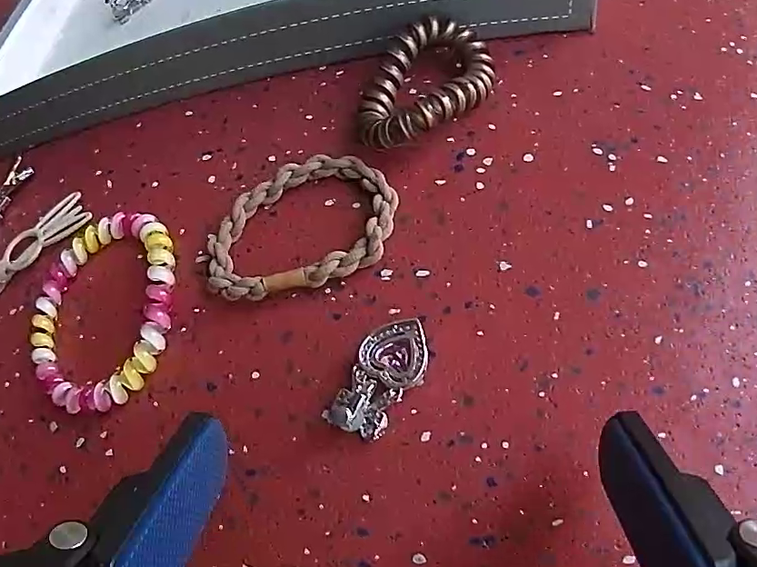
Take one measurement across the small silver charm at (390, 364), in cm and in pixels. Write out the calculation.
Real size ≈ 3.3 cm
Edges: (354, 432), (416, 318)
Size in the image = √((416 - 354)² + (432 - 318)²) = 130 px
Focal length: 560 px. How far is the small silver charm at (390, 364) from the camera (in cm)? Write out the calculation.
Depth = focal length · real size / size in the image = 560 · 3.3 / 130 = 14.2 cm
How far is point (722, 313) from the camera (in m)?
0.14
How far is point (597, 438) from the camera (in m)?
0.13
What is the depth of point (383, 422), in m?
0.14
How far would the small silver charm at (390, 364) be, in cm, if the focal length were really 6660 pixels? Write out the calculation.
Depth = focal length · real size / size in the image = 6660 · 3.3 / 130 = 169.1 cm
